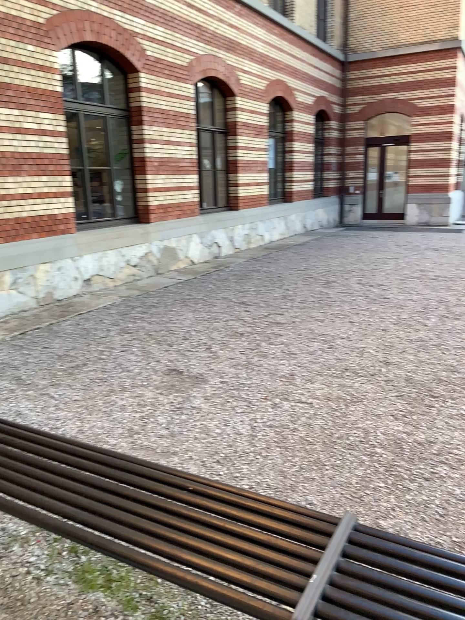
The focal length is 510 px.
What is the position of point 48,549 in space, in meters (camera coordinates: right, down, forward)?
(-0.84, 1.13, 2.35)

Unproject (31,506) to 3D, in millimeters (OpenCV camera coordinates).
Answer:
(-741, 752, 1903)

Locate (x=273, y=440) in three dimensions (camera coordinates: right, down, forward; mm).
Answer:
(271, 883, 3295)

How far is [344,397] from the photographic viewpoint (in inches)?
153

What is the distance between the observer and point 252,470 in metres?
2.97

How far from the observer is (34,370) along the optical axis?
4543mm

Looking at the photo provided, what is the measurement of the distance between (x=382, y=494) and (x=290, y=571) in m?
1.32

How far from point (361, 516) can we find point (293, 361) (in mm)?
2195

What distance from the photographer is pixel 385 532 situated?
1.71 meters

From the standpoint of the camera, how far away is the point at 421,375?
4.22m

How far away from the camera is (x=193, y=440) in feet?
10.9

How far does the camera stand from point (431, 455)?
3045mm

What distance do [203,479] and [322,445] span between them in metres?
1.36

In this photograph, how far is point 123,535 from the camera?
5.58 feet

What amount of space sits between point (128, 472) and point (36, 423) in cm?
172

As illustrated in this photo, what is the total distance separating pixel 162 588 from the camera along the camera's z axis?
2104 millimetres

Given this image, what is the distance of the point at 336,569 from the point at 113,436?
2.14m
